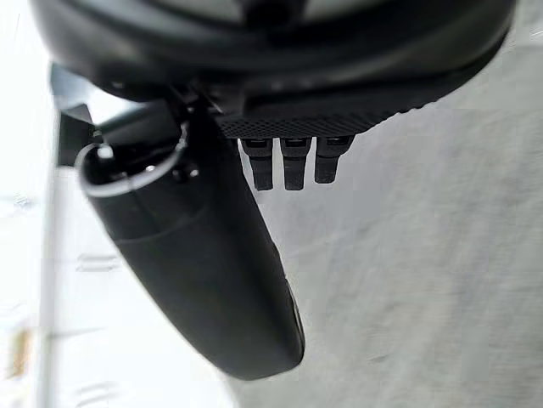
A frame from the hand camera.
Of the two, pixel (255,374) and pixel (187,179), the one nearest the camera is pixel (187,179).
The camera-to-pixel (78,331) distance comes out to 1178 mm.
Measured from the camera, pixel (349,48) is 42 mm away.
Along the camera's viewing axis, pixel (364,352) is 663 mm out.
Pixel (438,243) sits 565 mm from the camera.
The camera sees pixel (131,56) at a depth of 43 mm.
